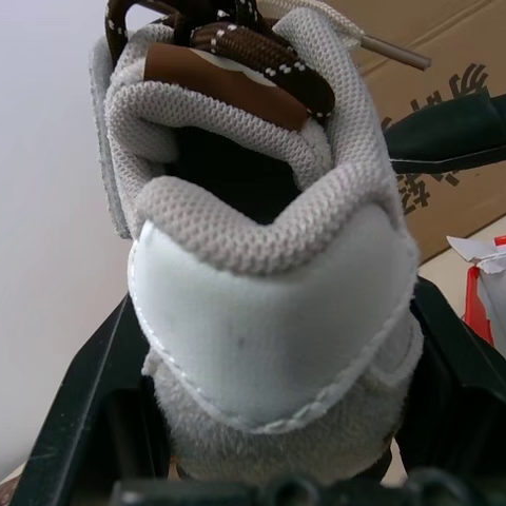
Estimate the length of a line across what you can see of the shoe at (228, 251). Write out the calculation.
Actual size ≈ 4.2 cm
Edge pixels: (128, 272), (402, 216)
Apparent size = √((402 - 128)² + (272 - 216)²) = 280 px
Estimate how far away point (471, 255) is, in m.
0.300
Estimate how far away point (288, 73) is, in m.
0.063
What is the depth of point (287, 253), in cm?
5.3
